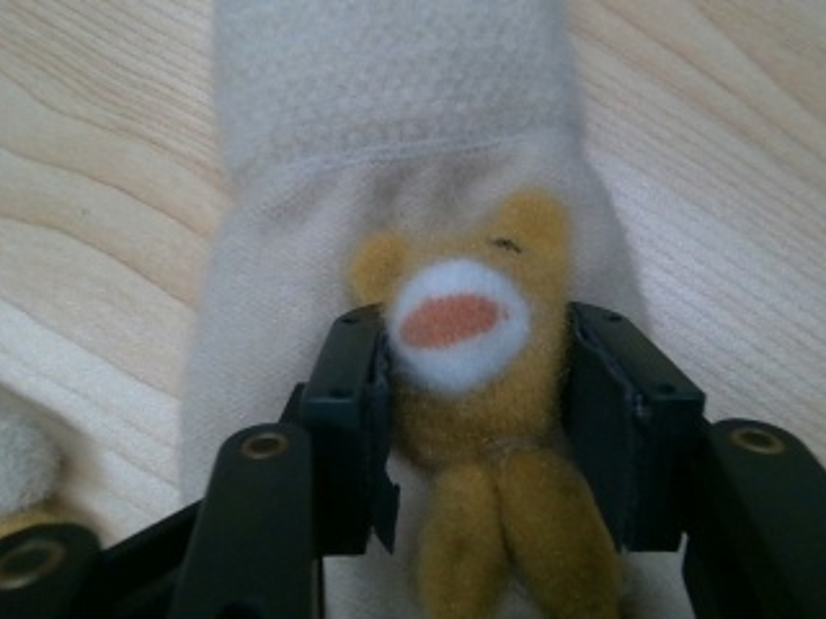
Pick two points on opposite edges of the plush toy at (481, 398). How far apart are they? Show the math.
Real size ≈ 5.5 cm
Endpoints: (458, 234), (507, 577)
Size in the image = √((507 − 458)² + (577 − 234)²) = 346 px
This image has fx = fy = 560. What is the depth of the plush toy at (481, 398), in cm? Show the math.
Distance from the camera = focal length × real size ÷ size in the image = 560 × 5.5 ÷ 346 = 8.9 cm
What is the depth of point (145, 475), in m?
0.113
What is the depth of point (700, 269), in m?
0.120
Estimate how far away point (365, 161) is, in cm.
9.6
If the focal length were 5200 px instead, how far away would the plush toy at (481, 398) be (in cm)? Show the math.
Distance from the camera = focal length × real size ÷ size in the image = 5200 × 5.5 ÷ 346 = 82.7 cm
